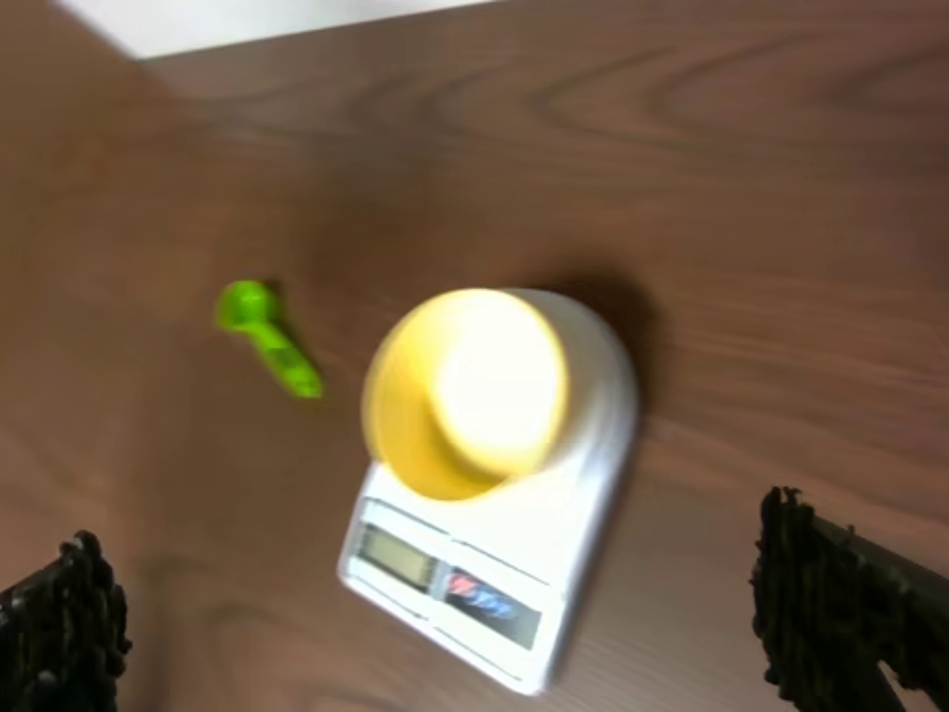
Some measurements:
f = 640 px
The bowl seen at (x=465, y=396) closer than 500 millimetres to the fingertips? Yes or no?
Yes

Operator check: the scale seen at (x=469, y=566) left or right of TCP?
I'd say right.

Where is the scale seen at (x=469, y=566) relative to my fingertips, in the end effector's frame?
It's 30 millimetres right, 202 millimetres down and 222 millimetres forward.

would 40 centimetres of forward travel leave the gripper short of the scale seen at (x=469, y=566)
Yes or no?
No

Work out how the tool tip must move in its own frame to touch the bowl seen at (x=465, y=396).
The TCP reaches the bowl seen at (x=465, y=396) after a tool-frame translation of 28 millimetres right, 115 millimetres down and 272 millimetres forward.

